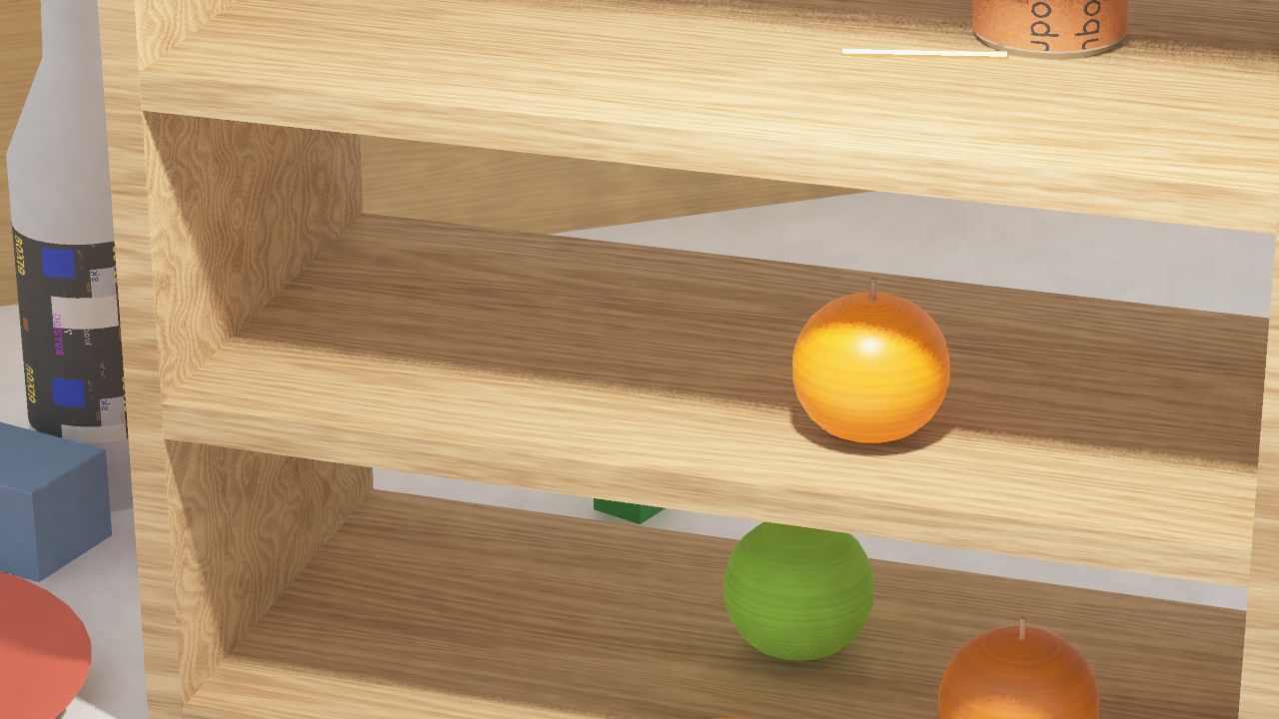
Tell me the distance from the viewpoint to the point at [1075, 339]. Measure in m. Roughly is fine.
1.6
Range to the point at [256, 522], in m? Roughly is fine.
1.6
distance from camera to the point at [68, 532], in m? Roughly is fine.
1.7
Give me the difference in range between the point at [887, 259] and the point at [972, 350], the first being farther. Measure in m. Roughly is fine.
0.5
Estimate depth: the point at [818, 274]. Measure in m. Roughly is fine.
1.6
How much distance separates the camera from the point at [509, 329], in m? Roughly is fine.
1.6
What distance is there between the point at [818, 274] and the point at [887, 259], in m? Roughly is fine.
0.5
